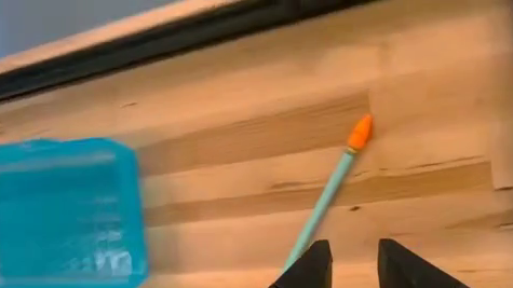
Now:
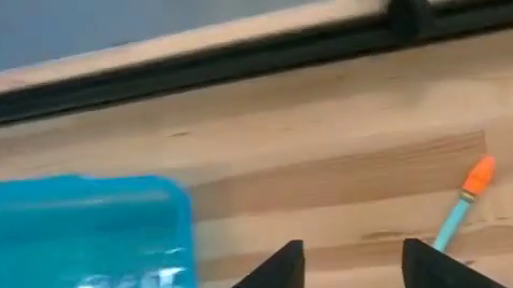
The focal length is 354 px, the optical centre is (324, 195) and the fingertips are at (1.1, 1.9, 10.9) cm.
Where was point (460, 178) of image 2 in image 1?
[347, 134]
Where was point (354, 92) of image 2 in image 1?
[262, 62]
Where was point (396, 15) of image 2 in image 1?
out of view
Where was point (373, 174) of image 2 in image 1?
[277, 133]
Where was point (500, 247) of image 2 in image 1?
[382, 195]
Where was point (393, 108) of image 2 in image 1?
[293, 75]
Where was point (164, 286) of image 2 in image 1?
[117, 233]
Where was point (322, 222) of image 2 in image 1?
[238, 176]
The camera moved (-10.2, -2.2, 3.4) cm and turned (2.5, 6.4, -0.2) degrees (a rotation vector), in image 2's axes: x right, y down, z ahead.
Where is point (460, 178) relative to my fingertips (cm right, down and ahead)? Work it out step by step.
Same point in image 1: (347, 134)
Lens distortion: small
Corrected for the turn = (347, 134) rotated by (-2.5, -6.4, 0.2) degrees = (308, 150)
Disparity in x = 308 - 460 = -152 px
Pixels from centre = 308 - 324 = -16 px
Depth = (focal length * move right - pixels from centre * move ahead) / disparity = (354 * (-10.2) - (-16) * 3.4) / (-152) = (-3610.8 - (-54.4)) / (-152) = -3556.4 / (-152) = 23.4 cm
Right of the camera = (x - centre x) * depth / focal length = (460 - 324) * 23.4 / 354 = 9.0 cm
Down from the camera = (y - centre y) * depth / focal length = (178 - 195) * 23.4 / 354 = -1.1 cm
Offset = (right, down, depth) - fingertips = (9.0, -1.1, 23.4) - (1.1, 1.9, 10.9) = (7.9, -3.0, 12.5) cm
If I closed now, would that point be between the fingertips? no
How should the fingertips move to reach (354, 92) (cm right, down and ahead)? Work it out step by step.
Same point in image 1: (262, 62)
Lens distortion: small
Corrected for the turn = (262, 62) rotated by (-2.5, -6.4, 0.2) degrees = (222, 76)
Disparity in x = 222 - 354 = -132 px
Pixels from centre = 222 - 324 = -102 px
Depth = (focal length * move right - pixels from centre * move ahead) / disparity = (354 * (-10.2) - (-102) * 3.4) / (-132) = (-3610.8 - (-346.8)) / (-132) = -3264 / (-132) = 24.7 cm
Right of the camera = (x - centre x) * depth / focal length = (354 - 324) * 24.7 / 354 = 2.1 cm
Down from the camera = (y - centre y) * depth / focal length = (92 - 195) * 24.7 / 354 = -7.2 cm
Offset = (right, down, depth) - fingertips = (2.1, -7.2, 24.7) - (1.1, 1.9, 10.9) = (1.0, -9.1, 13.8) cm
If I closed now, would that point be between the fingertips? no
